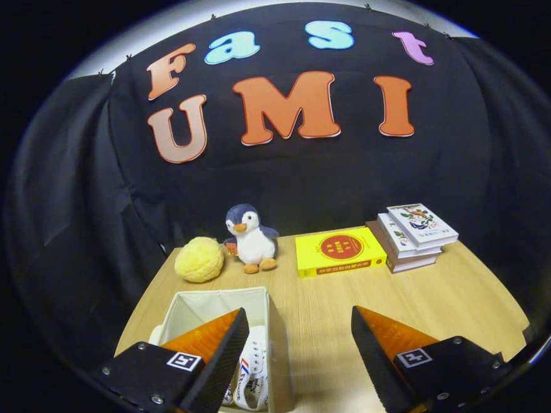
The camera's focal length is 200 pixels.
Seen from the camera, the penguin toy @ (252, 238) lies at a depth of 58.8 cm.
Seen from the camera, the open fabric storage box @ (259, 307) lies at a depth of 34.1 cm.
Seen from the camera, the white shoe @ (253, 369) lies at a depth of 29.7 cm.
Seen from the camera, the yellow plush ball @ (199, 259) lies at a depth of 54.7 cm.
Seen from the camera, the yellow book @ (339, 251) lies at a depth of 59.3 cm.
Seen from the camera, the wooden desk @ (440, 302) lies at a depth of 39.2 cm.
